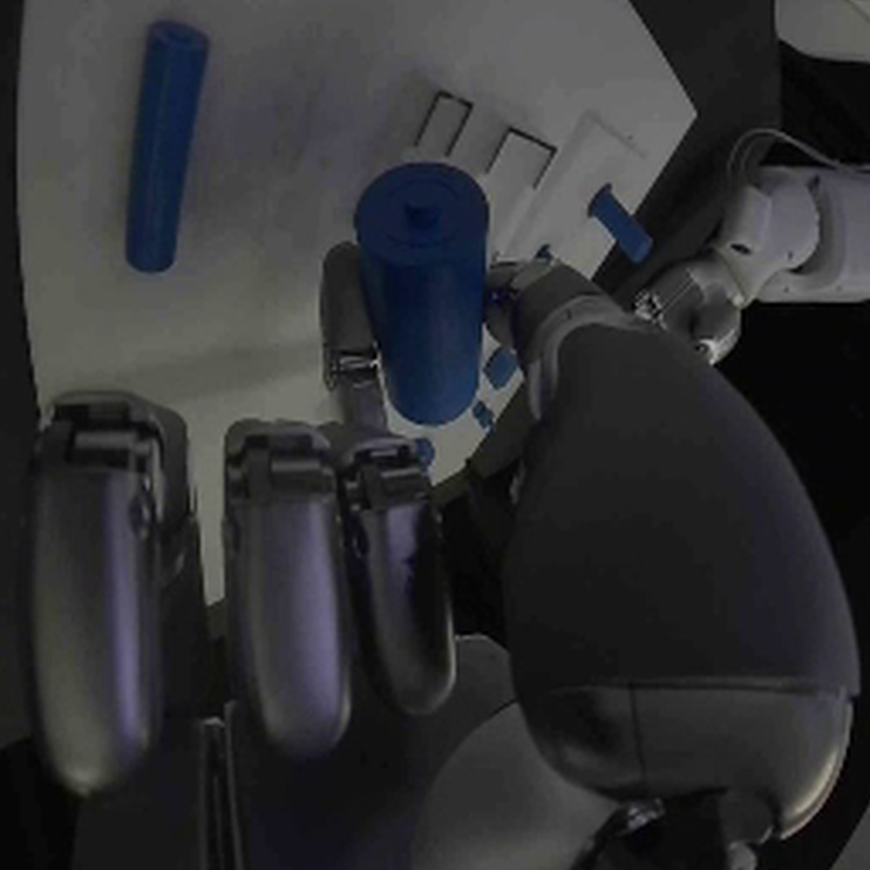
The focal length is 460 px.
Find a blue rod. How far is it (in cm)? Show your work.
Location: (168, 141)
Opposite edges: (142, 269), (180, 24)
Span in the image = sqrt((180 - 142)^2 + (269 - 24)^2) = 248 px
Physical span ≈ 5.1 cm
Depth = focal length * physical span / span in the image = 460 * 5.1 / 248 = 9.5 cm
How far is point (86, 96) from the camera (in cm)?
7.9
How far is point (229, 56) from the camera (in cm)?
9.8
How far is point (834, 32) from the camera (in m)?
1.002
